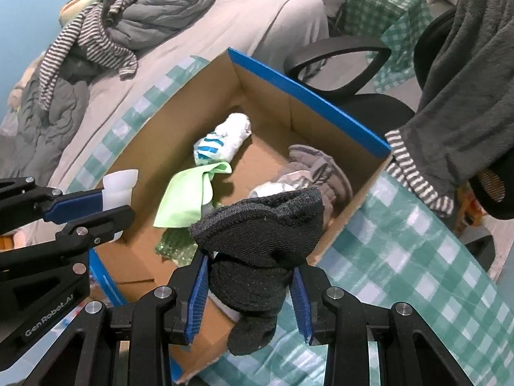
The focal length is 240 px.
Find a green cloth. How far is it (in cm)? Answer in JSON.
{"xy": [189, 189], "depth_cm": 26.9}
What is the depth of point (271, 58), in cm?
87.1
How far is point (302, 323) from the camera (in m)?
0.07
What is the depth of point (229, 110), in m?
0.34
